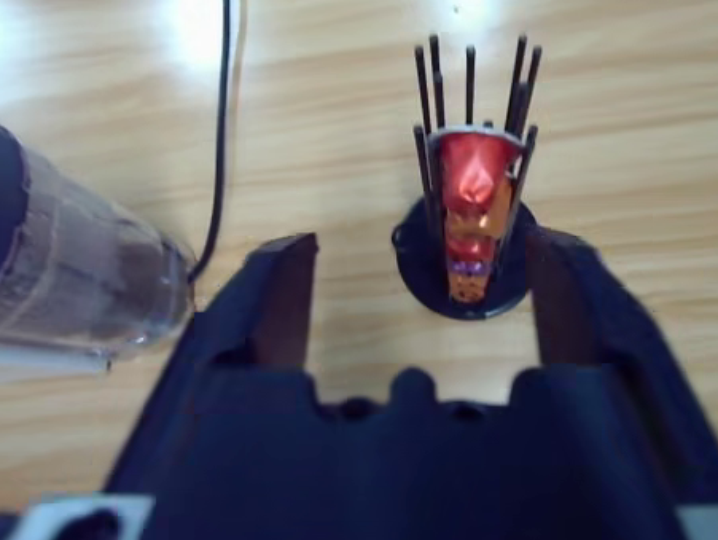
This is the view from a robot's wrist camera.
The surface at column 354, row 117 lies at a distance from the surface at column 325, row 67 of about 59 mm.
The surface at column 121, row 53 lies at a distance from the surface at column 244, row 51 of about 122 mm.
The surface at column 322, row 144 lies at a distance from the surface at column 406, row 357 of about 194 mm.
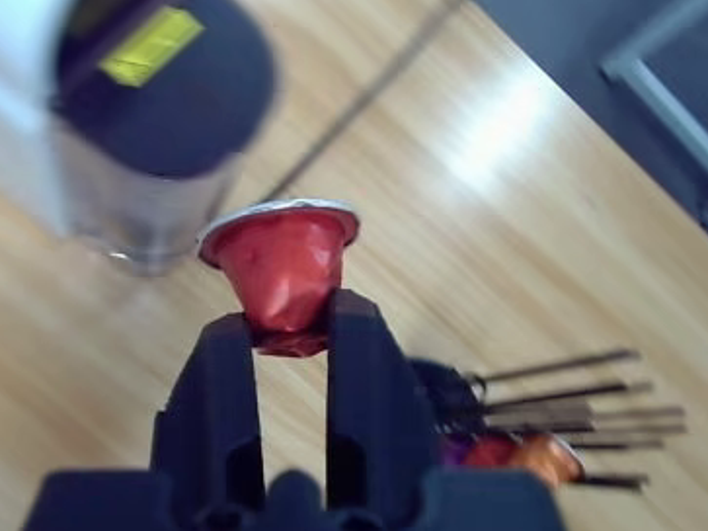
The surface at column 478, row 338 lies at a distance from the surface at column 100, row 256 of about 302 mm.
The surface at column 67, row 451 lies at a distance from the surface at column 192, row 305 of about 127 mm.
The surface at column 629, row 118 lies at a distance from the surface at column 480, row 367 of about 1557 mm.
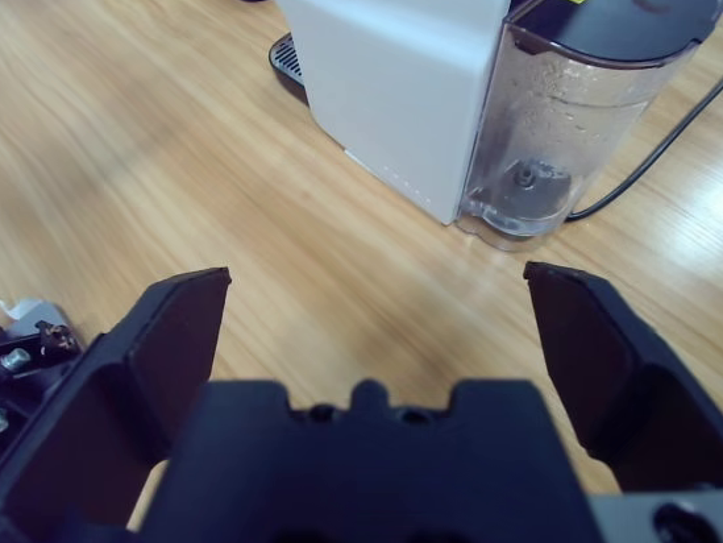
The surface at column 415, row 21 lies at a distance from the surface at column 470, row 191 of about 118 mm.
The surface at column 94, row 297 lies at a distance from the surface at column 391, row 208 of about 258 mm.
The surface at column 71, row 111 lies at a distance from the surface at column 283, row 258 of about 312 mm.
